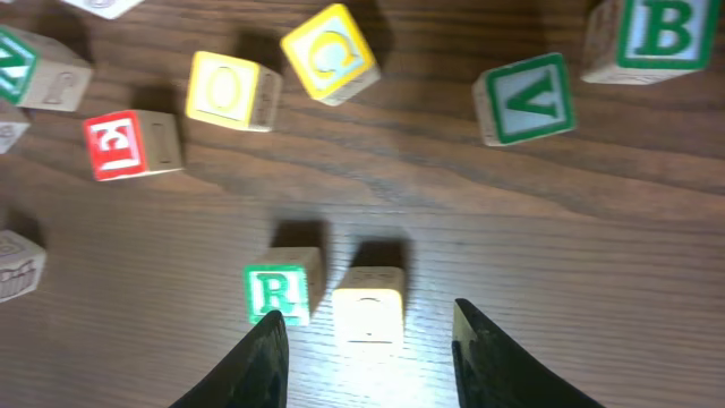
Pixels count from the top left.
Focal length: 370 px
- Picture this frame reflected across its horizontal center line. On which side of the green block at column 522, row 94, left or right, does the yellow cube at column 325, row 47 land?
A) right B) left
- B
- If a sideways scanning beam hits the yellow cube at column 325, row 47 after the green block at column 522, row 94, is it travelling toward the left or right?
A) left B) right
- A
